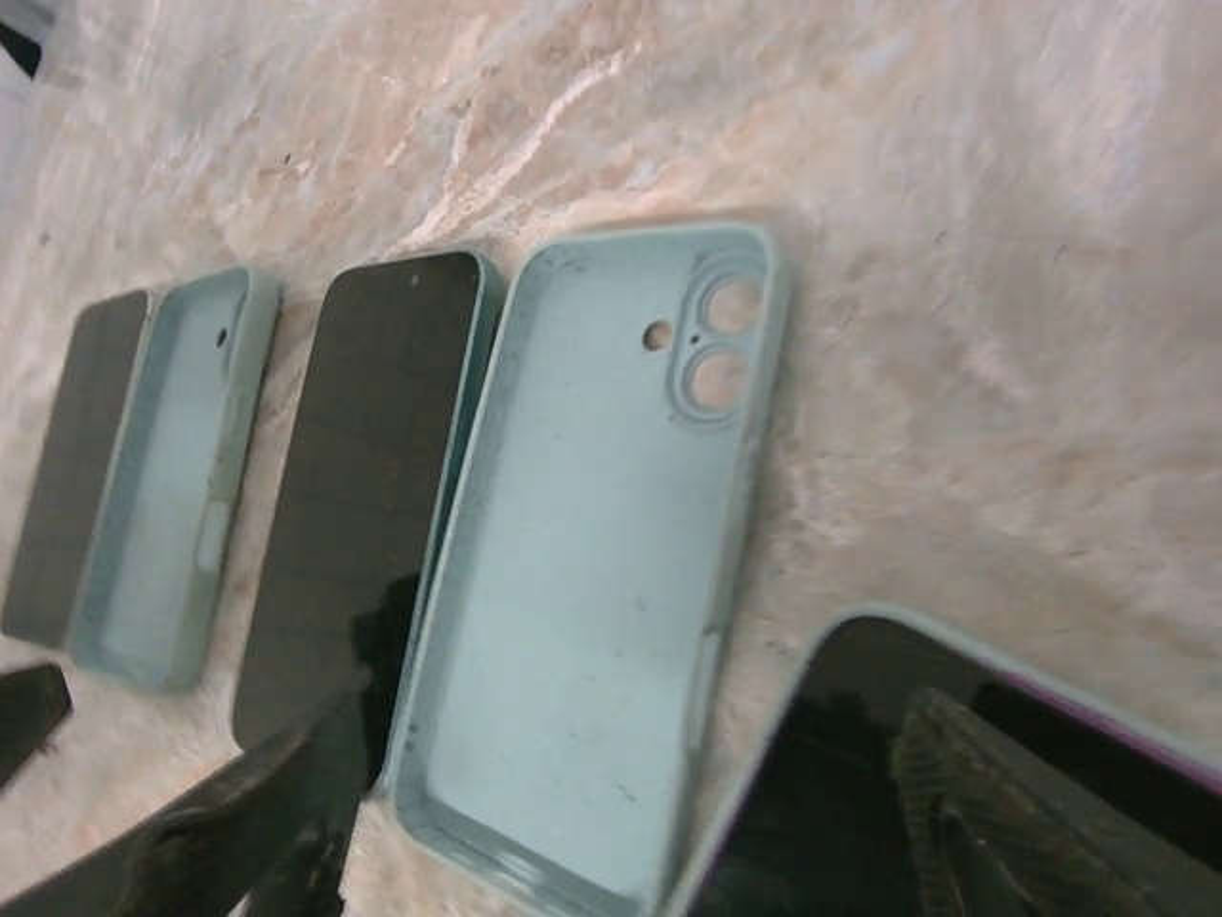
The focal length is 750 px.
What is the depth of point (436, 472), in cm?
19.3
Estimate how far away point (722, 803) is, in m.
0.14
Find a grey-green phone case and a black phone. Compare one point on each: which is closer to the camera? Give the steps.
Grey-green phone case: pixel (548, 736), depth ≈ 16.7 cm
Black phone: pixel (86, 415), depth ≈ 30.9 cm
Comparison: 16.7 < 30.9
Closer: grey-green phone case
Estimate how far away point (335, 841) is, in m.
0.09
